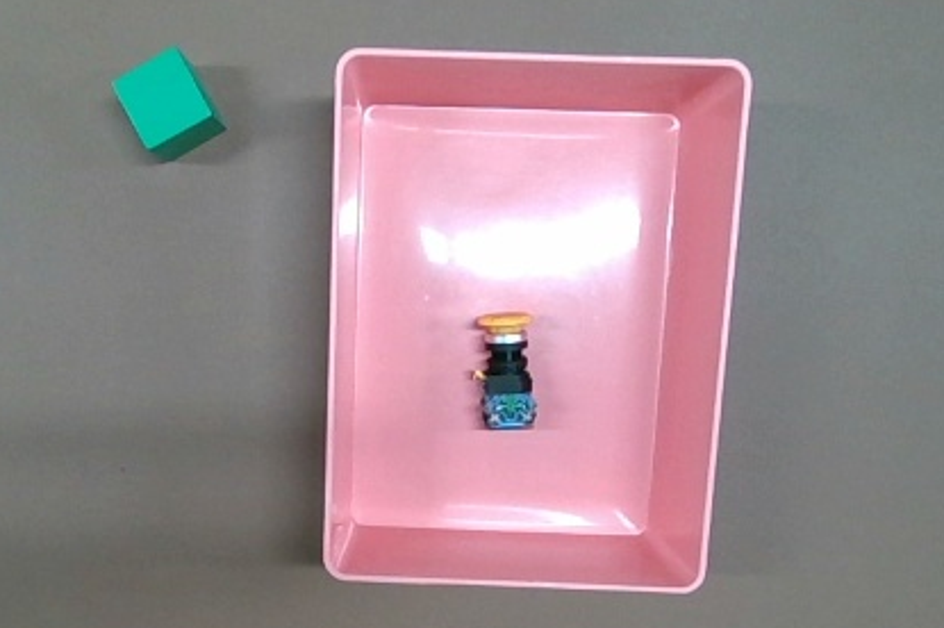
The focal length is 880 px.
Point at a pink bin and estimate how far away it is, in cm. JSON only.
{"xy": [553, 187], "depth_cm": 61.2}
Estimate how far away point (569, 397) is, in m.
0.636
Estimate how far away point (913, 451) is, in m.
0.632
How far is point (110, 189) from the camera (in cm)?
62.3
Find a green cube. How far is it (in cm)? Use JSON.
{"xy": [164, 101], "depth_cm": 56.6}
